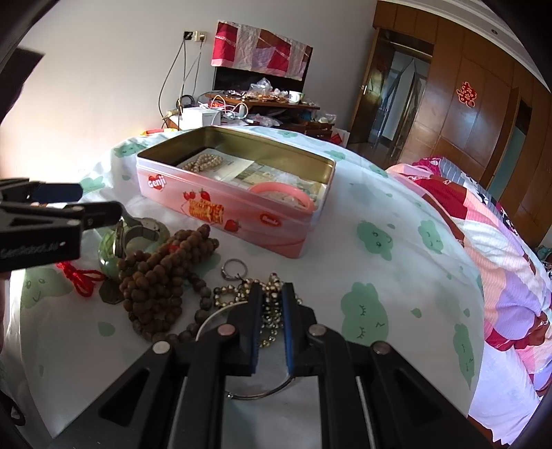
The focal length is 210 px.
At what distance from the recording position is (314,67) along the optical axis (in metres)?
1.636

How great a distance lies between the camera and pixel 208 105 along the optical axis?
1.207m

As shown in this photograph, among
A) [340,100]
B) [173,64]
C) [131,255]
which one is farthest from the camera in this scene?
[340,100]

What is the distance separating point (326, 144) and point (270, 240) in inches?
13.98

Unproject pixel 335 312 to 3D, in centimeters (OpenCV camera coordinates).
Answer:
(4.9, 5.7, 14.5)

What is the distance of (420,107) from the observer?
6.257 ft

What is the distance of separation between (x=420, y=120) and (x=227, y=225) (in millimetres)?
3148

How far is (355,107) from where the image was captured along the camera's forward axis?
2527mm

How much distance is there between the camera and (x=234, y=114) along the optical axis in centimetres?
116.4

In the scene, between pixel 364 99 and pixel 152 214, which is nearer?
pixel 152 214

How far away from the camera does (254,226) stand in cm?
17.3

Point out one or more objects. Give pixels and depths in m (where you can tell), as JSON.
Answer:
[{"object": "pink Genji tin", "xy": [221, 204], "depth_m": 0.172}, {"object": "red cord", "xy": [81, 278]}, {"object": "gold bead bracelet", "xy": [269, 311]}, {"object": "bed", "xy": [500, 242]}, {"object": "thin metal ring", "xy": [259, 390]}, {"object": "pearl necklace", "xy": [204, 161]}]

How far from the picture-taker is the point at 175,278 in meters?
0.122

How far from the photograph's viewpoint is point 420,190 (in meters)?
0.459

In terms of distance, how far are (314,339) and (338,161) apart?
0.363 m

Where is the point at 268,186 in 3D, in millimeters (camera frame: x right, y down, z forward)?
(-2, -59, 250)

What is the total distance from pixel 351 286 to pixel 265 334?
0.284 feet

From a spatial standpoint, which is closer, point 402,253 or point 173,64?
point 402,253
